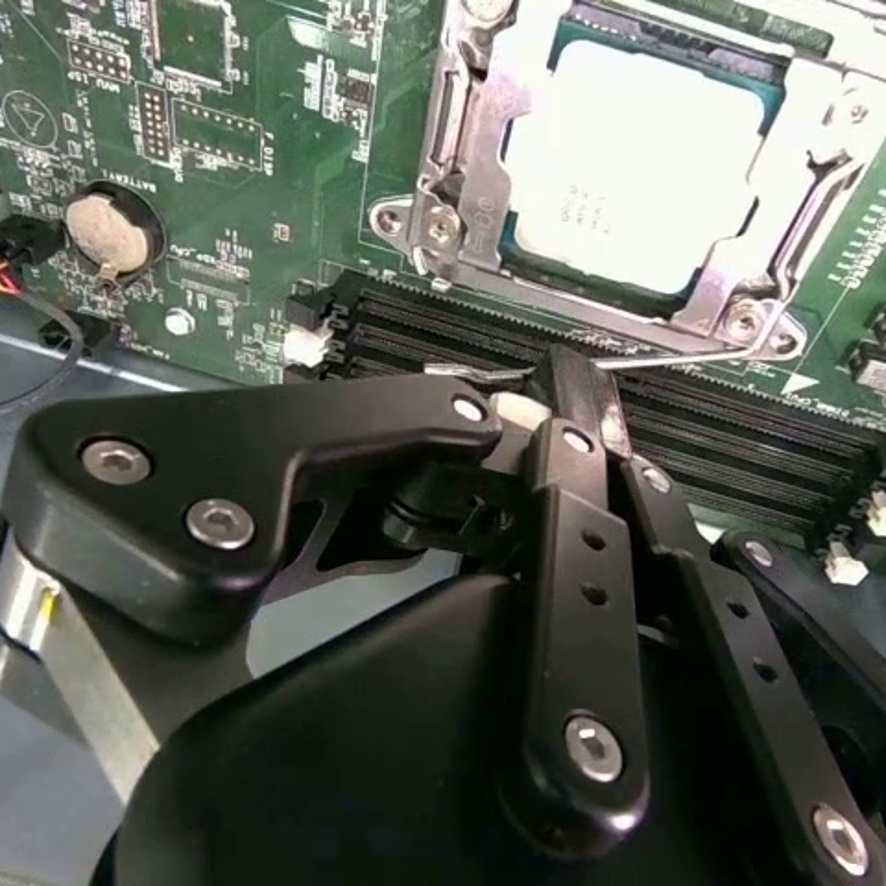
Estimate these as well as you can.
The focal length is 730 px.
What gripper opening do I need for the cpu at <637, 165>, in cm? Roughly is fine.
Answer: Around 5 centimeters across.
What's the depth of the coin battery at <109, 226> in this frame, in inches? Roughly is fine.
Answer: 7 inches.
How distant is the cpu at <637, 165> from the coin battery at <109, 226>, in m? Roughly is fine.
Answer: Straight line: 0.12 meters.
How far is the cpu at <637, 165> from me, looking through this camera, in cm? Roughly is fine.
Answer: That's 14 centimeters.
